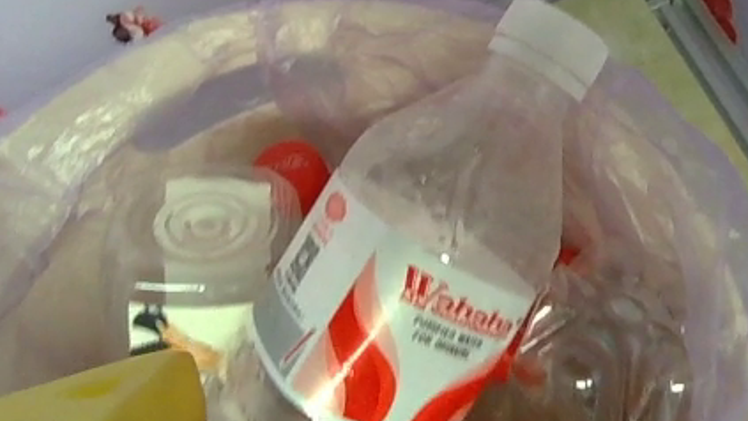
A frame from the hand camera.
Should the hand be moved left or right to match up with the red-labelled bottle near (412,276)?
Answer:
left
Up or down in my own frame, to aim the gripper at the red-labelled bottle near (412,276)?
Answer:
down
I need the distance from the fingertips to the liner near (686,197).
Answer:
0.11 metres
